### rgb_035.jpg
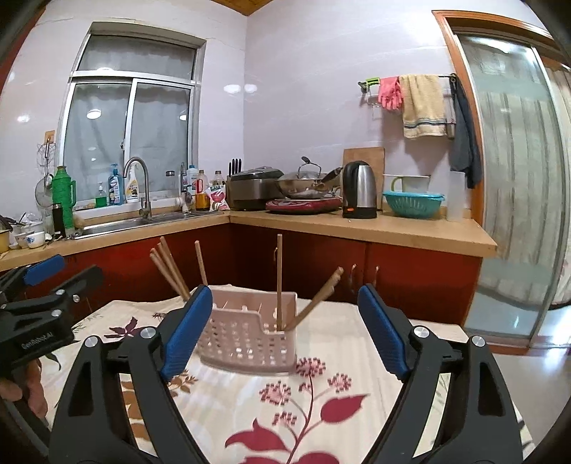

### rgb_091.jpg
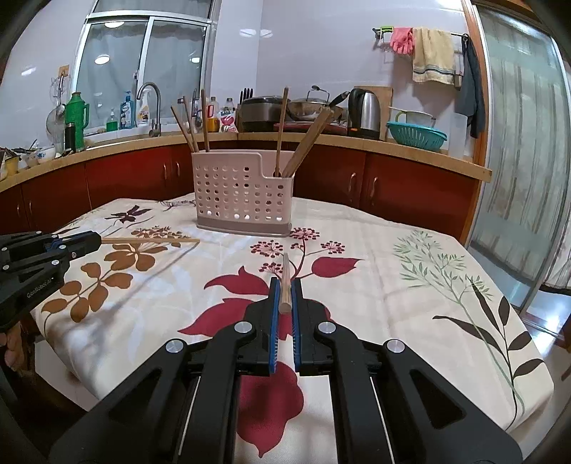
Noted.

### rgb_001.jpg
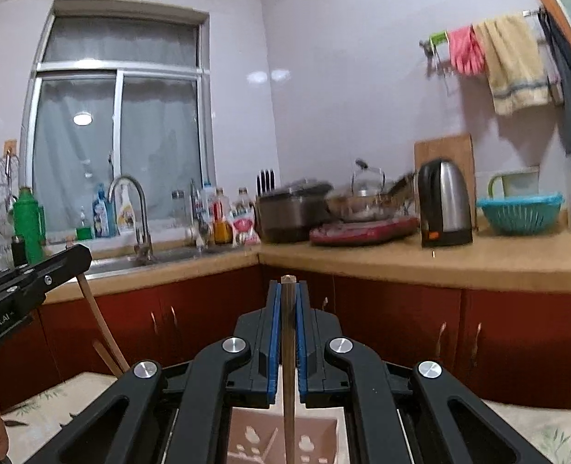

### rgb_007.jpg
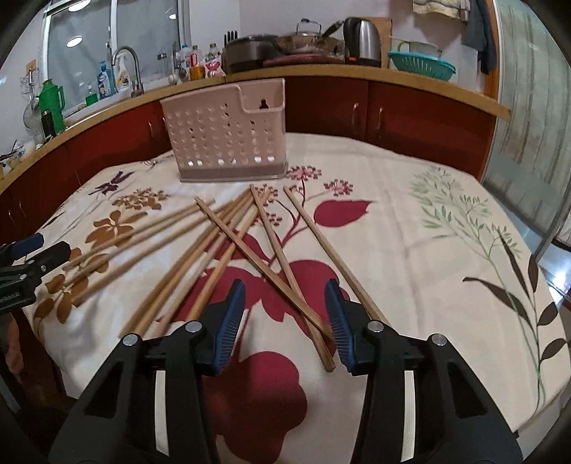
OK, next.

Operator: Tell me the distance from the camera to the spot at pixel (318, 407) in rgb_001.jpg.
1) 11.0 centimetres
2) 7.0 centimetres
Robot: 2)
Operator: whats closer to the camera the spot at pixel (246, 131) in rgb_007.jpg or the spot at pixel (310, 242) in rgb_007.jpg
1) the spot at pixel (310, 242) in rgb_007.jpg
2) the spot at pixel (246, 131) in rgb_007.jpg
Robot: 1)
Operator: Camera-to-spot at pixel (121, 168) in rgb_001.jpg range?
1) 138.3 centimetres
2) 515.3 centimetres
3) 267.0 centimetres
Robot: 1)
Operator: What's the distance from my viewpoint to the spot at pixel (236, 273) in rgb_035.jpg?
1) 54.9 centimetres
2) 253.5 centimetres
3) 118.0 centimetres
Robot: 3)
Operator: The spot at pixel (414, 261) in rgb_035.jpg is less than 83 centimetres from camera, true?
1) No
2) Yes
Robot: 2)
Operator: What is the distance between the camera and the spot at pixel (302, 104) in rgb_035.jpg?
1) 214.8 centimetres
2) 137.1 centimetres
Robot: 2)
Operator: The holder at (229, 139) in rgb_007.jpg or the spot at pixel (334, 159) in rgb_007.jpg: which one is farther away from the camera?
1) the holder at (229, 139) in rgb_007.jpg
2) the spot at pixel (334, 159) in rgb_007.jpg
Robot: 2)
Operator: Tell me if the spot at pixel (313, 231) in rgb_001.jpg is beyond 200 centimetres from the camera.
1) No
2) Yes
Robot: 1)
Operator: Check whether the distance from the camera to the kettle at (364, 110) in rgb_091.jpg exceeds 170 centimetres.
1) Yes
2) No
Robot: 2)
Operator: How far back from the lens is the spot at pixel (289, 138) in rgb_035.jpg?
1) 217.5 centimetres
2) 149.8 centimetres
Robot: 2)
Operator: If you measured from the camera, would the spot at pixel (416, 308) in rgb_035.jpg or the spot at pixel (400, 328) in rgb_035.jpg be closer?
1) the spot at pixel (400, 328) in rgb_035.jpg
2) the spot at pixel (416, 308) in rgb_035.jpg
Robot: 1)
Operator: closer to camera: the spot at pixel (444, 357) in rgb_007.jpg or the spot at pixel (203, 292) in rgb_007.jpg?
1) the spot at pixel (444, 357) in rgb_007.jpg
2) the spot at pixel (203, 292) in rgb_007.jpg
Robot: 1)
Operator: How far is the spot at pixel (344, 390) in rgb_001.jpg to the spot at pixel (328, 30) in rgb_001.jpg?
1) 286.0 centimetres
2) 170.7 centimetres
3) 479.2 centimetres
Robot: 2)
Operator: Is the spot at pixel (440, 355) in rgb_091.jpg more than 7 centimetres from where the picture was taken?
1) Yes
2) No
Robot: 1)
